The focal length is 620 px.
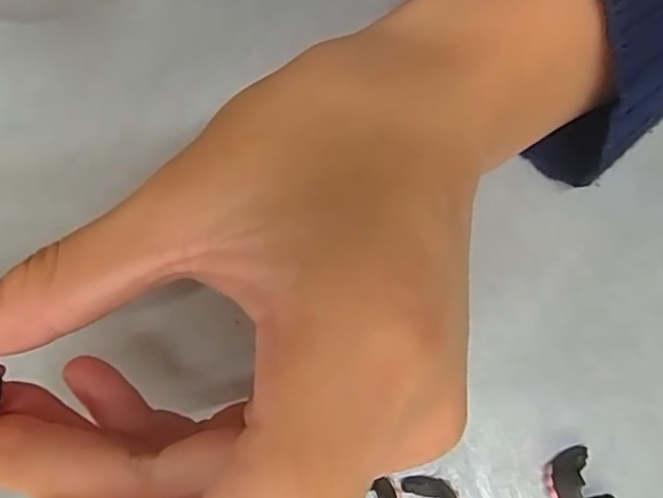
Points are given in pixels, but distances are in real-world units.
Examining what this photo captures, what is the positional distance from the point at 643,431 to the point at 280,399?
118 millimetres

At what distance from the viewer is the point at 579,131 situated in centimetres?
15.9

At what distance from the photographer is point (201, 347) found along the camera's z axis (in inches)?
6.03

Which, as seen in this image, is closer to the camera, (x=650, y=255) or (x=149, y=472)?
(x=149, y=472)

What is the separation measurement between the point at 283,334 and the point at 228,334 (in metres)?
0.072

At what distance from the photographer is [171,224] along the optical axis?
10.7 centimetres

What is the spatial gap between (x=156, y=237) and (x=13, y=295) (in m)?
0.027

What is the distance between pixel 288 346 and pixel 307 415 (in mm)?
10

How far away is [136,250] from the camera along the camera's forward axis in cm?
10.7

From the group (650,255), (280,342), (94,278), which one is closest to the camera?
(280,342)

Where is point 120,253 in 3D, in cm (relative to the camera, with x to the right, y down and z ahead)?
(-3.8, 0.1, 10.7)

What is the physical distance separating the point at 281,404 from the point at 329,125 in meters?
0.052

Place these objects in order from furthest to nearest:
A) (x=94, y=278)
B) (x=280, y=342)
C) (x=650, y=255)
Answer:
(x=650, y=255)
(x=94, y=278)
(x=280, y=342)

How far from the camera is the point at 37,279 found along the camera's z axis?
0.341 ft

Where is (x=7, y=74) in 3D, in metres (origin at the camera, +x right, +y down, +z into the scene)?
(-0.093, -0.050, 0.165)

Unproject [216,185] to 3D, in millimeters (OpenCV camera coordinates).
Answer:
(-21, -11, 107)

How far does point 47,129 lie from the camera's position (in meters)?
0.163

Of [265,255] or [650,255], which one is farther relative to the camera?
[650,255]

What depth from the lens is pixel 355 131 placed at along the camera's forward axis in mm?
110

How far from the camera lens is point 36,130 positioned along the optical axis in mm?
162

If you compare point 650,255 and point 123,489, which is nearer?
point 123,489

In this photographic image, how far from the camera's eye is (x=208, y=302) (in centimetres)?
15.7
